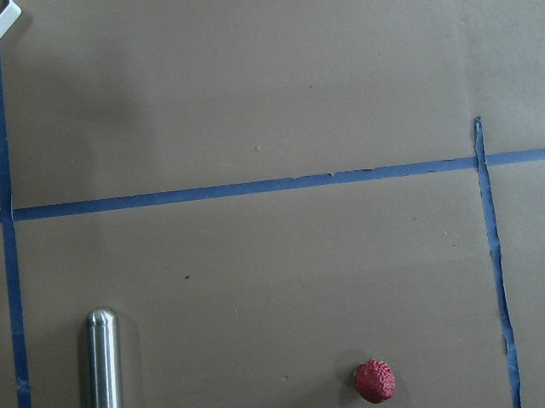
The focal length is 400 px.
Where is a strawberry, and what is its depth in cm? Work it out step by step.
Location: (373, 377)
Edges: (357, 390), (393, 372)
Apparent size = sqrt((393 - 357)**2 + (390 - 372)**2) = 40 px
True size ~ 3.1 cm
Distance = focal length * true size / apparent size = 400 * 3.1 / 40 = 31.0 cm
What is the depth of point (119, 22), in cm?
33.1
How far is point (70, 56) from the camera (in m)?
0.327
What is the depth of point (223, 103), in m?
0.333
